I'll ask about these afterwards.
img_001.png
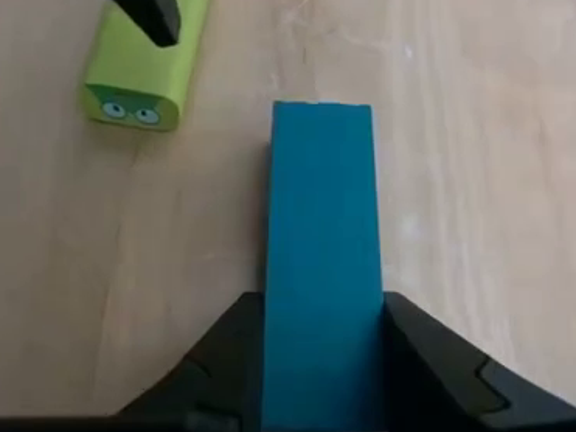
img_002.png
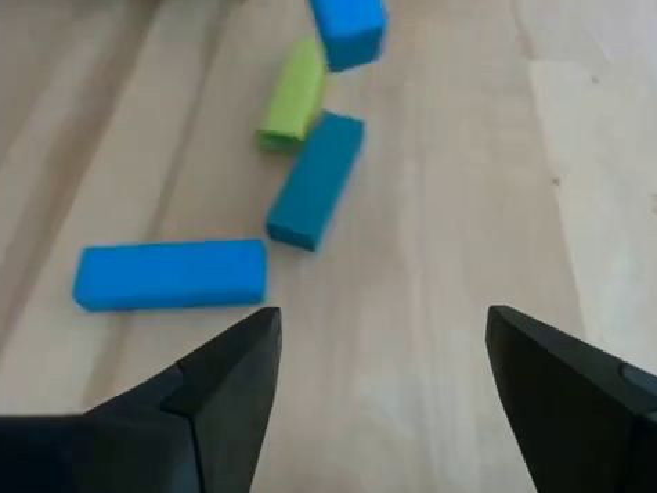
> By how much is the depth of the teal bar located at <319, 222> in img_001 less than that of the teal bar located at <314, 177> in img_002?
11.5 cm
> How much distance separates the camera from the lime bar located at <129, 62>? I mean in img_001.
10.0 cm
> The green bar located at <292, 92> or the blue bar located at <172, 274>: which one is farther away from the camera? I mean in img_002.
the green bar
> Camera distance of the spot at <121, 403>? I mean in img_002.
6.4 cm
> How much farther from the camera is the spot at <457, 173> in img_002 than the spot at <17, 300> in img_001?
13.3 cm
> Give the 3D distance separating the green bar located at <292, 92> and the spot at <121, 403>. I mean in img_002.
20.3 cm
